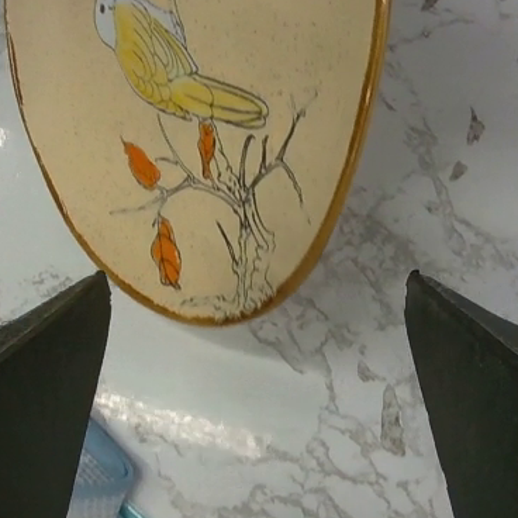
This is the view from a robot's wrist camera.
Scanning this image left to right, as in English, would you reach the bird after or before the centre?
before

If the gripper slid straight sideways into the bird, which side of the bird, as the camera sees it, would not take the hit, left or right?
left

